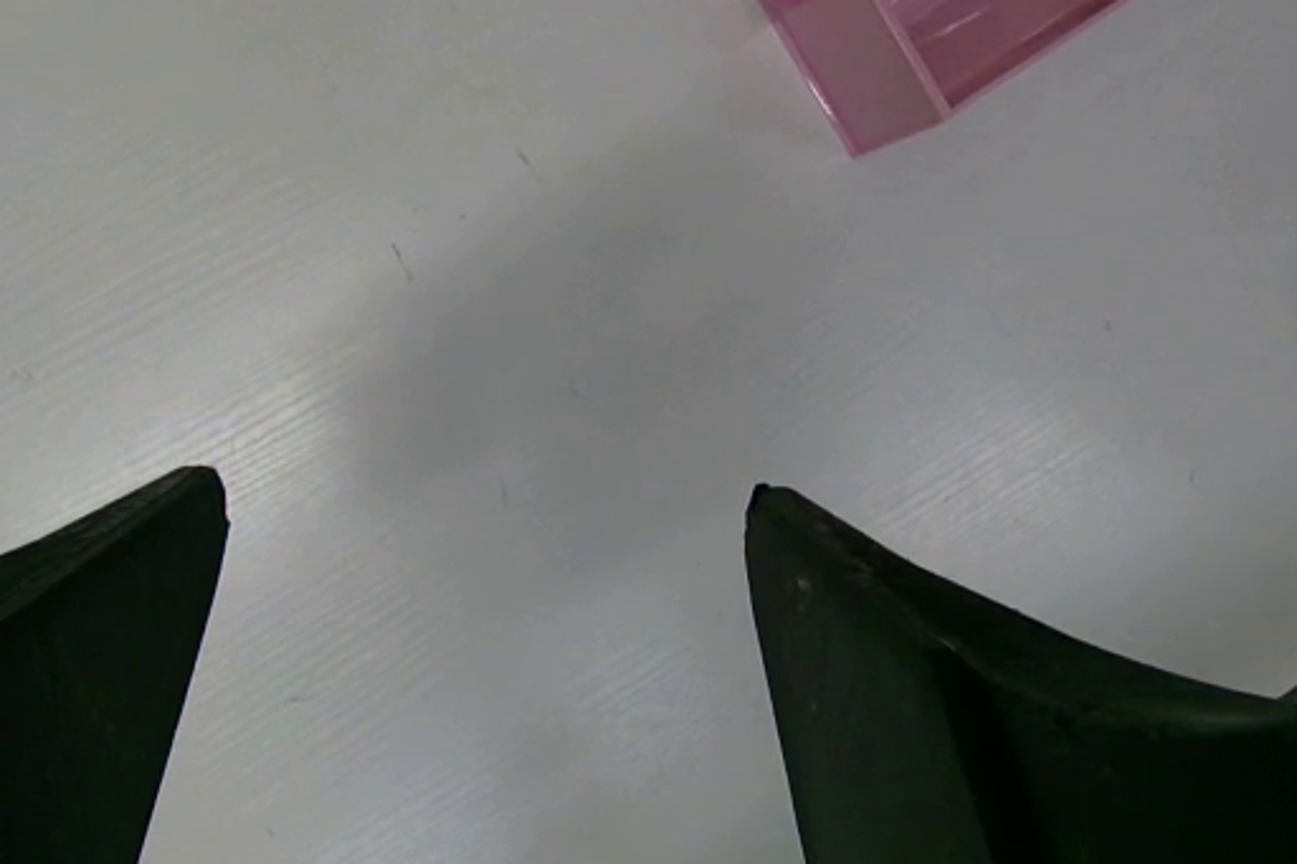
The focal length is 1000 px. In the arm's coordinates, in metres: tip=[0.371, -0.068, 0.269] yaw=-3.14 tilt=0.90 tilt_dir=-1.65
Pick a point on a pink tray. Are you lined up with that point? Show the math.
Pink tray: pixel (920, 8)
Going straight down, the gripper lands at: (444, 433)
Gap right in the image ≈ 0.199 m
Gap up in the image ≈ 0.180 m
Image right, in the arm's axes = (cos(yaw), sin(yaw)) = (cos(-3.14), sin(-3.14)) = (-1.000, -0.002)
Image up, in the arm's axes = (-sin(yaw), cos(yaw)) = (0.002, -1.000)
Move = gap right * image right + gap up * image up = 0.199 * (-1.000, -0.002) + 0.180 * (0.002, -1.000) = (-0.199, -0.180) m
Goal = tip + move = (0.371, -0.068) + (-0.199, -0.180) = (0.172, -0.248) m
Length of the move = sqrt((-0.199)^2 + (-0.180)^2) = 0.268 m
Lined up (within 0.02 m)? 0.268 >= 0.02, so no
